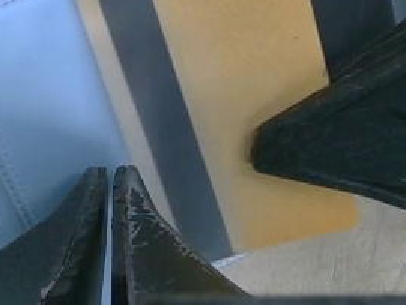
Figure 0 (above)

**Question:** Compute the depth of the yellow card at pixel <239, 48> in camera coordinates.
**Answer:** Roughly 15.0 cm.

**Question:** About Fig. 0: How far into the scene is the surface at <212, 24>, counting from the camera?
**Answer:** 14.8 cm or so.

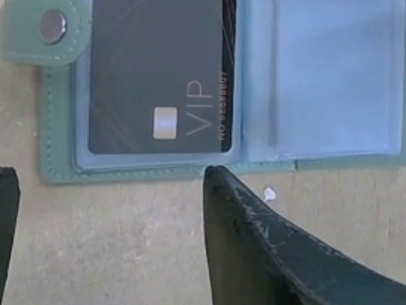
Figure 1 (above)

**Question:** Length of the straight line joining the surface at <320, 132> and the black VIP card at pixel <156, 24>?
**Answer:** Just about 7.9 cm.

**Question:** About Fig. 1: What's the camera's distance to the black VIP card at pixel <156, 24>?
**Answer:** About 19.7 cm from the camera.

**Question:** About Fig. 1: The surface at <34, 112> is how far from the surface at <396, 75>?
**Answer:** 14.5 cm

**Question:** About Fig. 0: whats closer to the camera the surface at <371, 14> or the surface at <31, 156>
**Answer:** The surface at <31, 156> is nearer.

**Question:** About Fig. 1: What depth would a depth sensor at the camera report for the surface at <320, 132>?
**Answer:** Depth: 23.2 cm.

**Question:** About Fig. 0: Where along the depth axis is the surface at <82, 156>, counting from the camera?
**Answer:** It's 14.9 cm away.

